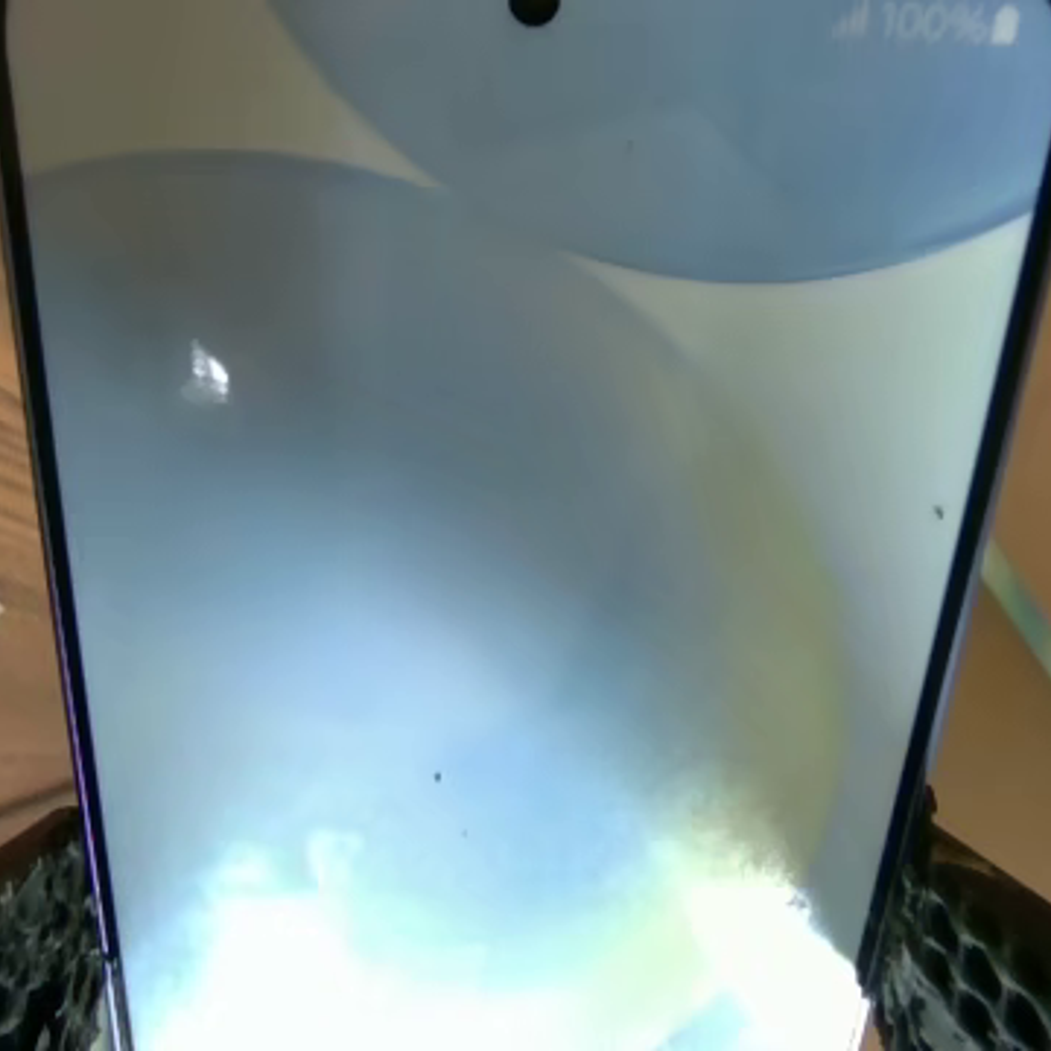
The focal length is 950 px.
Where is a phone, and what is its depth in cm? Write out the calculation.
Pixel: (526, 290)
Edge pixels: (45, 525), (985, 525)
Apparent size = 985 - 45 = 940 px
Actual size ~ 7.4 cm
Depth = focal length * actual size / apparent size = 950 * 7.4 / 940 = 7.5 cm
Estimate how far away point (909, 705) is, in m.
0.078
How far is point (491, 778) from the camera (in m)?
0.081
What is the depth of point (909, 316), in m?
0.067
